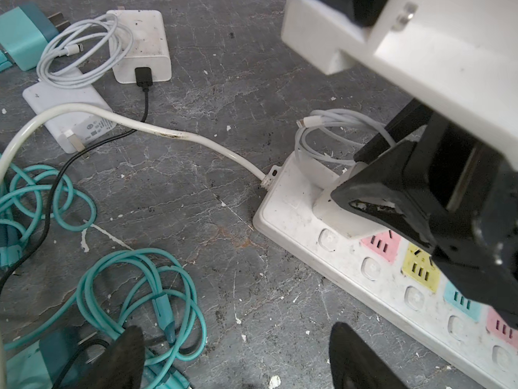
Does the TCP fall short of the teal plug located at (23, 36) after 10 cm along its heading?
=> Yes
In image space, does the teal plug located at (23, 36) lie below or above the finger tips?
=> The teal plug located at (23, 36) appears above the finger tips in the image.
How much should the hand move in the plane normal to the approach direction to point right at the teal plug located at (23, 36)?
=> The in-plane displacement from the gripper axis to the teal plug located at (23, 36) amounts to 19.5 cm to the left and 10.3 cm up.
